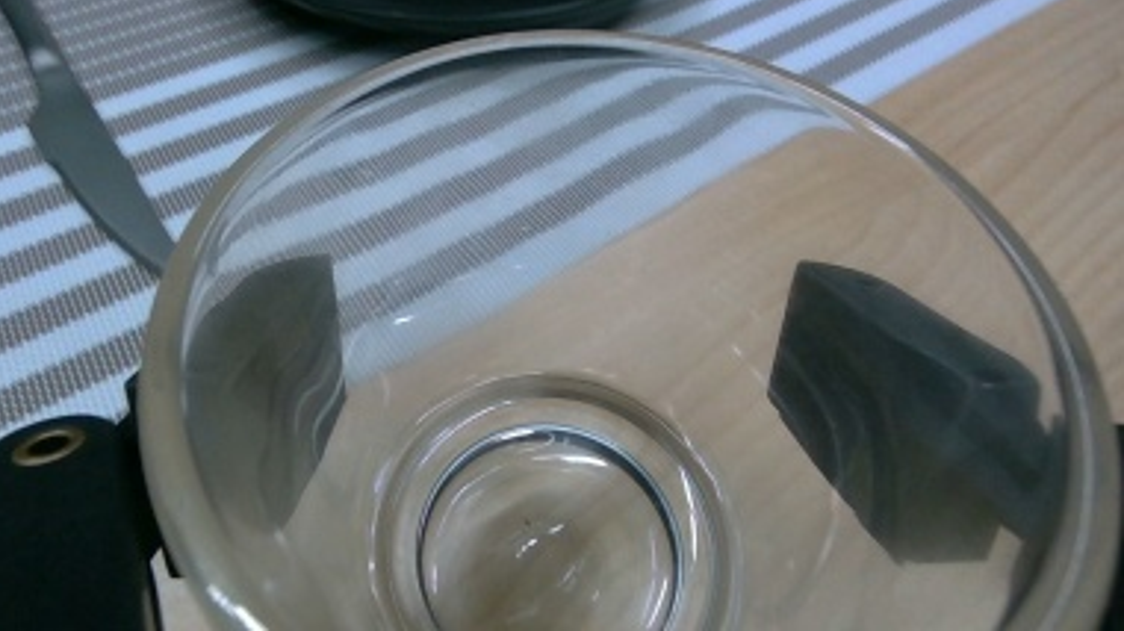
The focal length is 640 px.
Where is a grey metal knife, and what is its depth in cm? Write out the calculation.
Location: (78, 148)
Endpoints: (31, 123), (84, 92)
Size in the image = √((84 - 31)² + (123 - 92)²) = 61 px
True size ≈ 2.0 cm
Depth = focal length × true size / size in the image = 640 × 2.0 / 61 = 21.0 cm
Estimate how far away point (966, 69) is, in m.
0.249
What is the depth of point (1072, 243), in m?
0.198
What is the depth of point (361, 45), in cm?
24.7
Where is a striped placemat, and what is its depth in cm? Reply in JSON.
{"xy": [851, 4], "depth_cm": 27.4}
